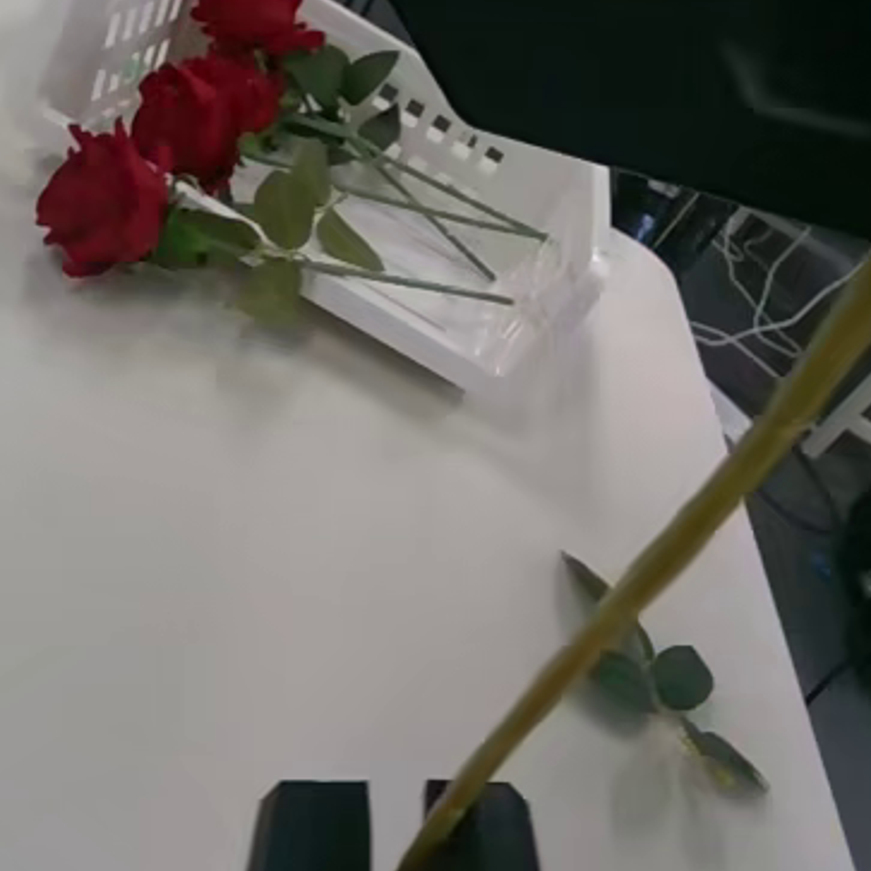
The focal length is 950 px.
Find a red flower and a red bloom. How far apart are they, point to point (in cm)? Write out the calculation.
Red flower: at (101, 202), depth: about 48.7 cm
Red bloom: at (178, 116), depth: about 57.4 cm
Difference in the image plane: about 6.8 cm
Depth difference = 57.4 - 48.7 = 8.7 cm
Distance = sqrt(difference in the image plane^2 + depth difference^2) = sqrt(6.8^2 + 8.7^2) = 11.0 cm
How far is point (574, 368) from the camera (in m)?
0.720
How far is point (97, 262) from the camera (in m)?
0.498
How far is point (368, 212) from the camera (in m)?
0.744
